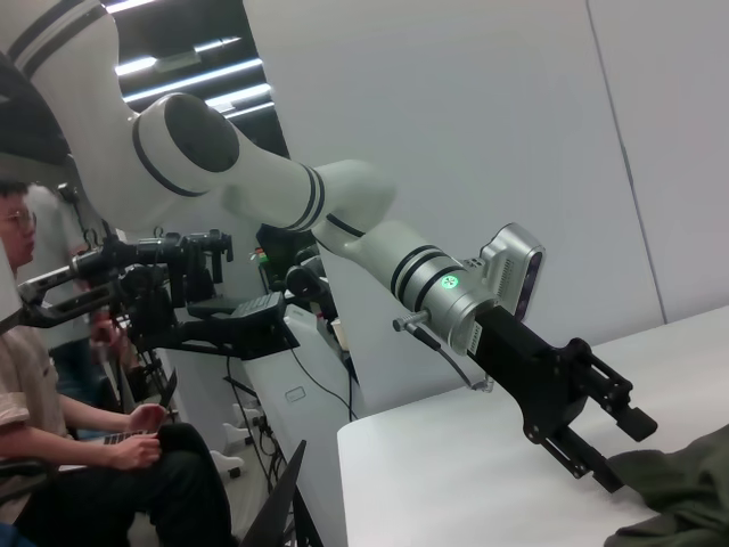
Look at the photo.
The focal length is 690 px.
How far apart, point to point, are point (x=407, y=483) and the cloth @ (x=684, y=490)? Answer: About 255 millimetres.
Check which of point (x=556, y=172) and the cloth @ (x=684, y=490) is farther from the camera. Answer: Point (x=556, y=172), by depth.
For this image, determine the depth of point (x=485, y=464). Answer: It's about 626 millimetres away.
distance camera point (x=236, y=454) Answer: Estimated at 3675 millimetres.
Give me the depth of point (x=514, y=435). Answer: Estimated at 670 millimetres.
distance camera point (x=595, y=163) Answer: About 875 millimetres from the camera.
What depth would a depth sensor at the camera report for point (x=183, y=508)? Answer: 1857 millimetres from the camera.
